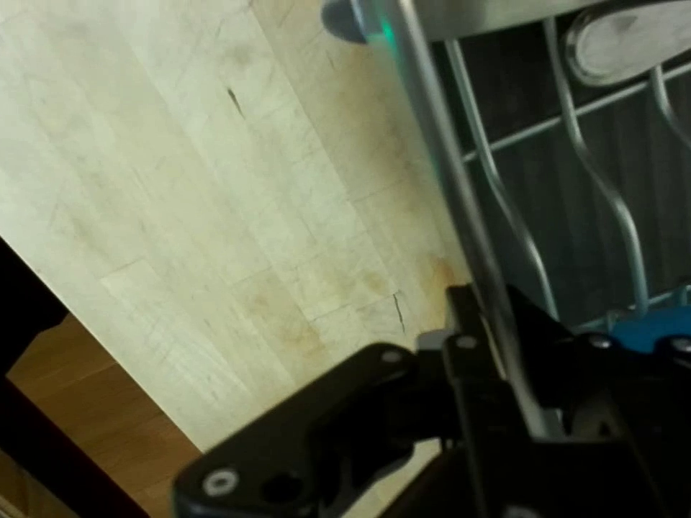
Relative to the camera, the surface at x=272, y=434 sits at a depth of 9.5 cm.
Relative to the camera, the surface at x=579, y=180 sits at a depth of 20.0 cm.
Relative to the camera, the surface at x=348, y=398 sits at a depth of 10.4 cm.
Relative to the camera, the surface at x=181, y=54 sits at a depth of 20.2 cm.
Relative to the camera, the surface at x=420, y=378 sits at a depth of 12.0 cm.
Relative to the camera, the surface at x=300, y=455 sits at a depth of 9.0 cm.
